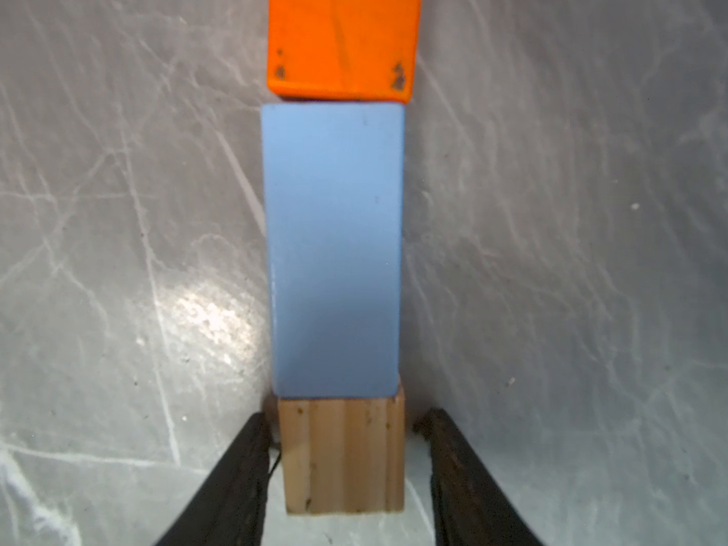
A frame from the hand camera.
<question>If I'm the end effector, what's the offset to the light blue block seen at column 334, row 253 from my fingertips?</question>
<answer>Left: 0.4 cm, up: 5.2 cm, forward: 0.1 cm</answer>
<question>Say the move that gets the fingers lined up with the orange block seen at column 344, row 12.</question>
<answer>Left: 0.2 cm, up: 9.3 cm</answer>
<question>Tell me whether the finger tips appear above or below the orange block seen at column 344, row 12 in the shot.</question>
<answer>Below</answer>
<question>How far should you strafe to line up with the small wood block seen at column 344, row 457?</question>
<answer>Left: 0.2 cm</answer>
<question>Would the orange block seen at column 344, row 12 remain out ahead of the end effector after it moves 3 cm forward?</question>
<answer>No</answer>
